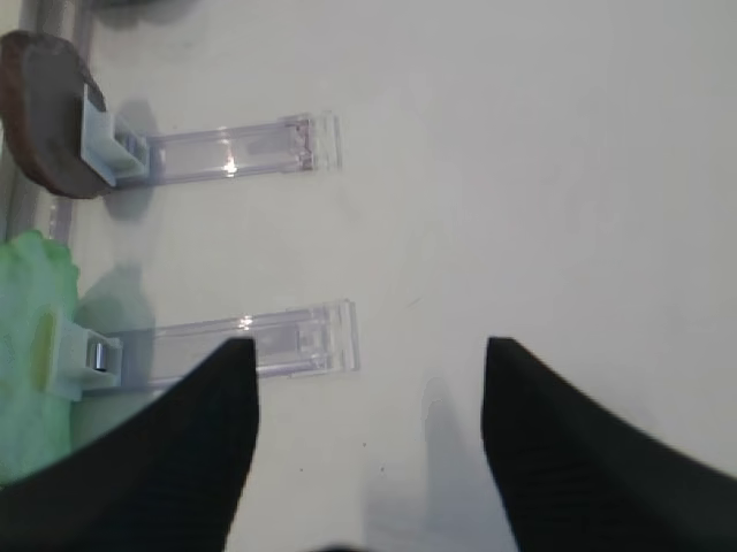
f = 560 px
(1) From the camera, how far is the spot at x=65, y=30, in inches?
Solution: 15.6
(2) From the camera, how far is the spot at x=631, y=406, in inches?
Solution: 11.4
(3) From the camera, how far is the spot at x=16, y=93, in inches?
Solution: 10.4
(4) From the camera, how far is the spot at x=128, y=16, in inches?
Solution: 15.6
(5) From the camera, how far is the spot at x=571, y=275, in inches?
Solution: 12.4
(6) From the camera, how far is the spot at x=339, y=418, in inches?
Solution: 11.6
